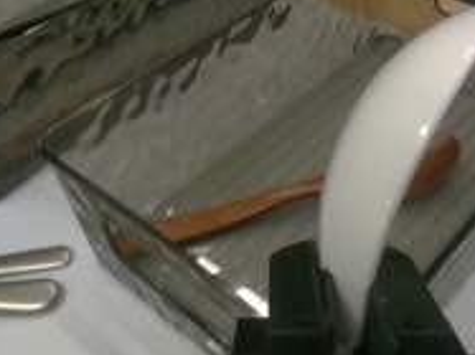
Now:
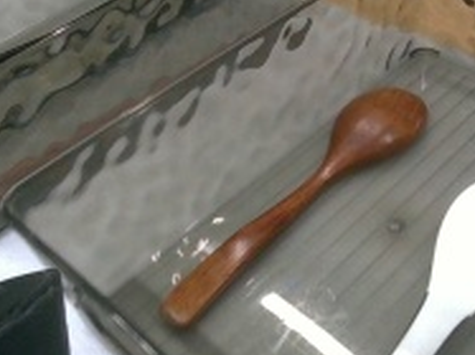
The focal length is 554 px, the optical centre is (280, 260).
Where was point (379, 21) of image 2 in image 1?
[348, 9]
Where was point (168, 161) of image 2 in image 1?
[171, 120]
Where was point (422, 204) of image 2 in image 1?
hidden
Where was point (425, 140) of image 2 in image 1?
hidden
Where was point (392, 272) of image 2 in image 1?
hidden
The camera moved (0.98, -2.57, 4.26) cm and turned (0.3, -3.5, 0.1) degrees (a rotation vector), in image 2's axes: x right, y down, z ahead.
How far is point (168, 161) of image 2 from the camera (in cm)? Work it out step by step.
Same point in image 1: (171, 120)
Lens distortion: small
Corrected for the turn = (171, 120) rotated by (-0.3, 3.5, -0.1) degrees = (206, 125)
Shift in x = 206 - 168 = 38 px
Pixels from centre = 206 - 280 = -74 px
Depth = (focal length * move right - pixels from centre * move ahead) / shift = (554 * 0.98 - (-74) * 4.26) / 38 = (542.92 - (-315.24)) / 38 = 858.16 / 38 = 22.6 cm
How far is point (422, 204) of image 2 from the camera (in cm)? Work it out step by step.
Same point in image 1: hidden, so can't triangulate
Estimated depth ~ 26.4 cm
